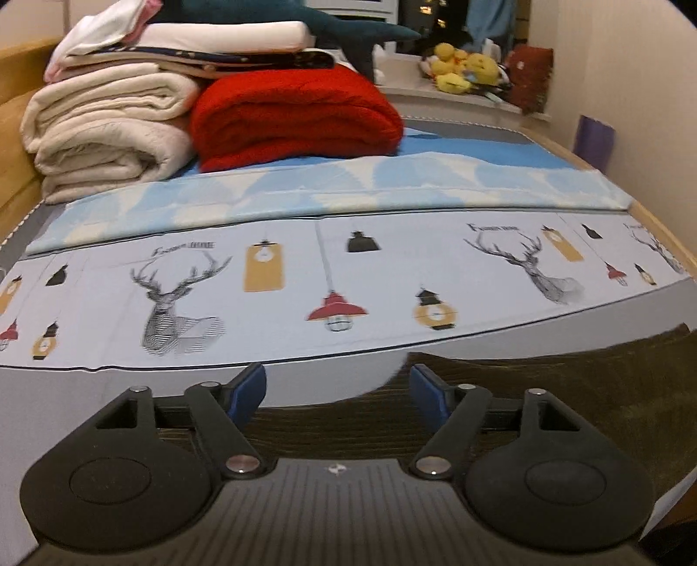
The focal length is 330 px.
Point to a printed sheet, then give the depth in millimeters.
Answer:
[392,261], 507 millimeters

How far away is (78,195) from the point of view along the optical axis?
2.230 feet

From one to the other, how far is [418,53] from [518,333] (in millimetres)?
2106

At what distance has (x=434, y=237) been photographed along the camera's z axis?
1.838 ft

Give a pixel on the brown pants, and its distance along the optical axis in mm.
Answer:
(610, 392), 292 mm

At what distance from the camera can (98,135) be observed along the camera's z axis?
58.2cm

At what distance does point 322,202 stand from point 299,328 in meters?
0.318

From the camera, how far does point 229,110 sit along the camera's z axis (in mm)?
655

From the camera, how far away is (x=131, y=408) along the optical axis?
7.9 centimetres

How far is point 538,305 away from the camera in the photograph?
436mm

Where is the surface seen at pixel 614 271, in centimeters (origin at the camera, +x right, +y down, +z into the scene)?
(59.1, -4.2, 50.9)

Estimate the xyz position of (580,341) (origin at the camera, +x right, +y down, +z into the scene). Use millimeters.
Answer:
(358, 75, 379)

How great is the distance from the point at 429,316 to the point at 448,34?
2.160 metres

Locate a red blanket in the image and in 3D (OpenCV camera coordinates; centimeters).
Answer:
(296, 118), at (-10.5, -42.1, 70.7)

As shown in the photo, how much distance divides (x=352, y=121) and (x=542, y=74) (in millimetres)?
1114

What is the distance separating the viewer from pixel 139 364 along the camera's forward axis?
344 mm

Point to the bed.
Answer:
(65,414)

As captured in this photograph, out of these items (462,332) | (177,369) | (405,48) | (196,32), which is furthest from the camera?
(405,48)

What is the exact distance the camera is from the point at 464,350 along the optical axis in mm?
378

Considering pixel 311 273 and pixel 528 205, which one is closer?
pixel 311 273
